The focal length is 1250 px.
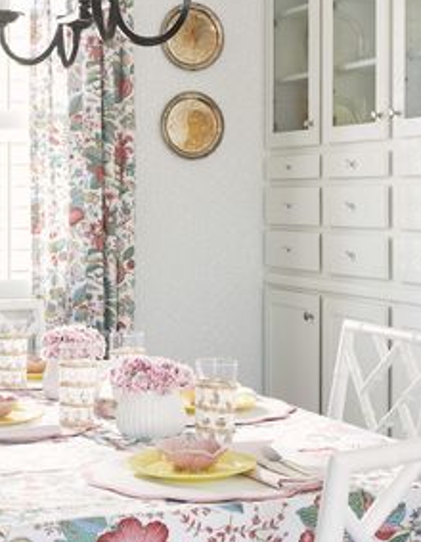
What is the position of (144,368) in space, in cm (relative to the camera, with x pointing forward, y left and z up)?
(248, 13, -19)

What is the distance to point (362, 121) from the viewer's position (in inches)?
168

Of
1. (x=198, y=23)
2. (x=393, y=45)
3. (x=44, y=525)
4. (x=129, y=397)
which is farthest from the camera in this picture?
(x=198, y=23)

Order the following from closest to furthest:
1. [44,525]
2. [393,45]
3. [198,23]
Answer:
[44,525] → [393,45] → [198,23]

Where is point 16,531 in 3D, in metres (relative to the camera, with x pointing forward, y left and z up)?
(1.85, 0.29, -0.39)

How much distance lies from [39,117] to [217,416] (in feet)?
7.92

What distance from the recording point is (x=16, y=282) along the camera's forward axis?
4680 mm

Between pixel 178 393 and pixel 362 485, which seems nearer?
pixel 362 485

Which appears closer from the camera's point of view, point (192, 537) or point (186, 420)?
point (192, 537)

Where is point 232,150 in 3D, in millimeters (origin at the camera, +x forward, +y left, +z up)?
(4962, -85, 474)

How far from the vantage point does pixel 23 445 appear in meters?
2.47

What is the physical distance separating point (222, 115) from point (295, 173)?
16.1 inches

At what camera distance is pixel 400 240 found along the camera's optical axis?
4.07 metres

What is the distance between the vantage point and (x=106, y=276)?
4.68 meters

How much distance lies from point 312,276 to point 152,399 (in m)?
2.26

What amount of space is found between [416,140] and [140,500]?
7.37ft

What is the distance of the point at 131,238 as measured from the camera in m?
4.68

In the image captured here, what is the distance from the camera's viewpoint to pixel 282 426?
2.68m

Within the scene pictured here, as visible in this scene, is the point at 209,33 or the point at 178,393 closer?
the point at 178,393

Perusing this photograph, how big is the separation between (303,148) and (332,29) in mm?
461

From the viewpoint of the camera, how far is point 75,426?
2603 mm

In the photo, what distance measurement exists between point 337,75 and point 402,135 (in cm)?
50

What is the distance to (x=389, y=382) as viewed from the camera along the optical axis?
4137 mm
